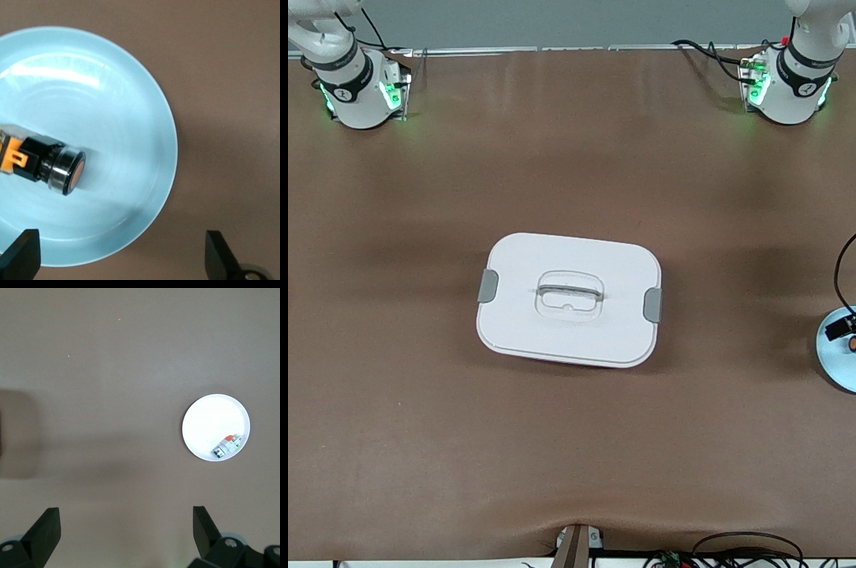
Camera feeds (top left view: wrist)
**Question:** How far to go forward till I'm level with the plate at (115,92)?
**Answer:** About 69 millimetres, forward only.

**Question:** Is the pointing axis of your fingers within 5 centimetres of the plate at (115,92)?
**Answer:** no

